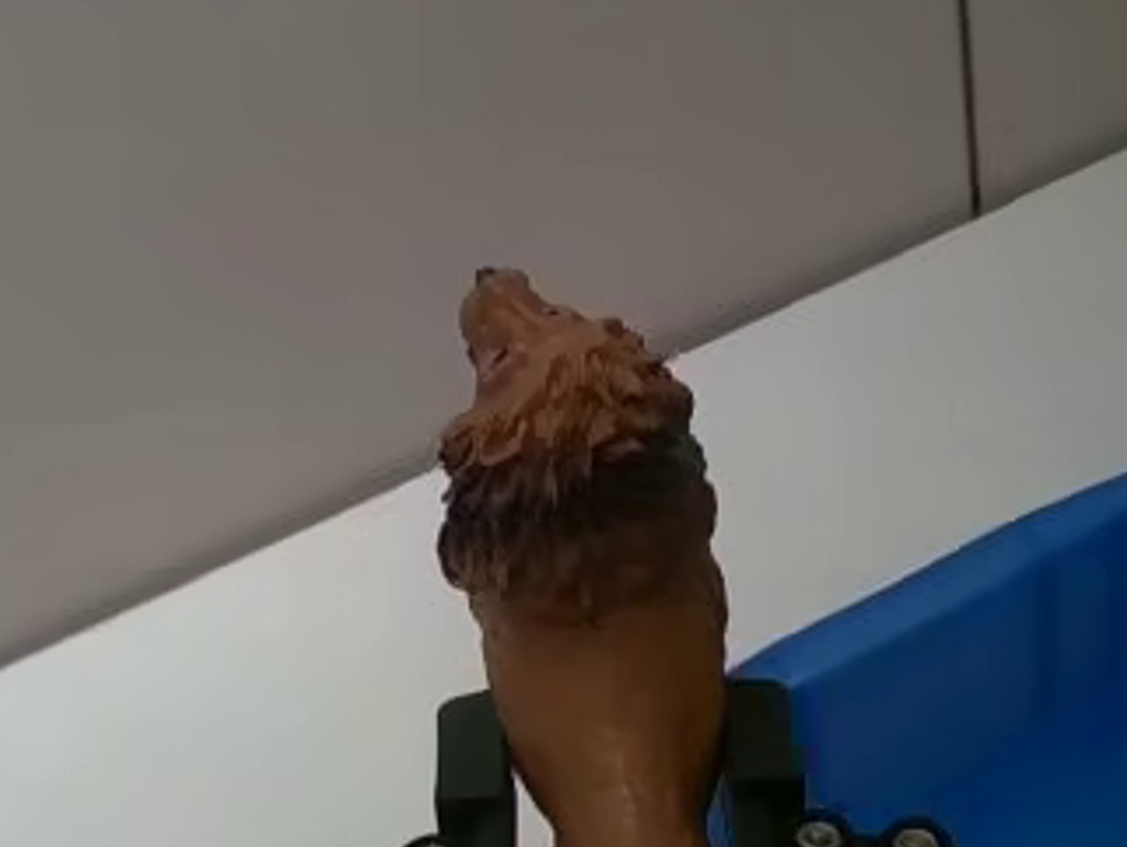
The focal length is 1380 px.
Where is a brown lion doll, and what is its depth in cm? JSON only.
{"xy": [579, 523], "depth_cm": 15.3}
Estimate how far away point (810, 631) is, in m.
0.326
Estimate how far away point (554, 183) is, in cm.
48.4
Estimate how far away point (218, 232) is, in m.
0.436
